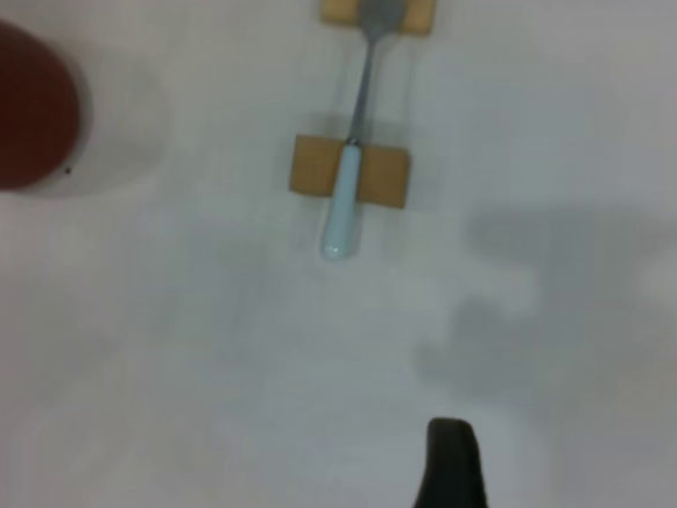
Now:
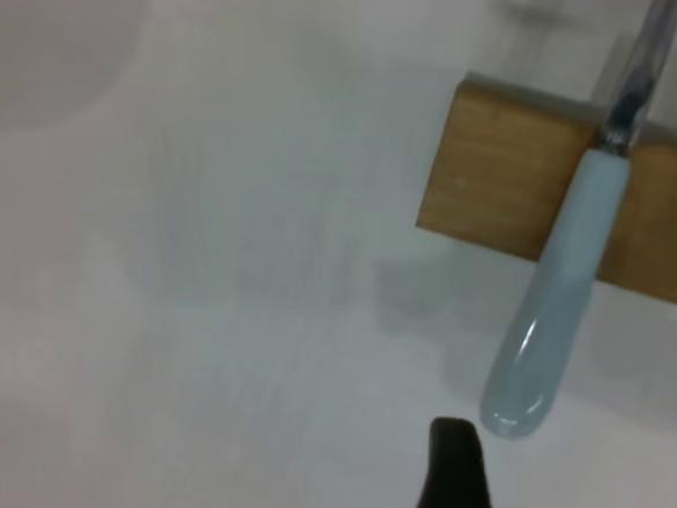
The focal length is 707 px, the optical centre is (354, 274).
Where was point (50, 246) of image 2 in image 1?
[111, 242]
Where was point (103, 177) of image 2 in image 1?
[138, 204]
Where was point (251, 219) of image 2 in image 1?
[212, 214]
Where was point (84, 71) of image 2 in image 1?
[130, 155]
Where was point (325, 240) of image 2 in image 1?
[248, 219]
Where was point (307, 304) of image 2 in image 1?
[242, 253]
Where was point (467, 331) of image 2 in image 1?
[320, 254]
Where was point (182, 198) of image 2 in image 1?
[178, 208]
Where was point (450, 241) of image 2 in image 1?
[306, 211]
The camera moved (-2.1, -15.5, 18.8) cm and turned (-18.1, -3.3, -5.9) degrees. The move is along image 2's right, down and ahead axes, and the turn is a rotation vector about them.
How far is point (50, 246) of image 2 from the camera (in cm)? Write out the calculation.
In image 1: (111, 242)
Lens distortion: small
Without the rotation = (111, 242) rotated by (18.1, 3.3, 5.9) degrees = (157, -15)
Disparity in y = -15 − 246 = -261 px
Pixels from centre = -15 − 274 = -289 px
Depth = (focal length × move down − pixels from centre × move ahead) ÷ disparity = (707 × (-15.5) − (-289) × 18.8) ÷ (-261) = (-10958.5 − (-5433.2)) ÷ (-261) = -5525.3 ÷ (-261) = 21.2 cm
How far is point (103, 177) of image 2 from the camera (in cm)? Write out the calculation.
In image 1: (138, 204)
Lens distortion: small
Without the rotation = (138, 204) rotated by (18.1, 3.3, 5.9) degrees = (186, -56)
Disparity in y = -56 − 177 = -233 px
Pixels from centre = -56 − 274 = -330 px
Depth = (focal length × move down − pixels from centre × move ahead) ÷ disparity = (707 × (-15.5) − (-330) × 18.8) ÷ (-233) = (-10958.5 − (-6204)) ÷ (-233) = -4754.5 ÷ (-233) = 20.4 cm
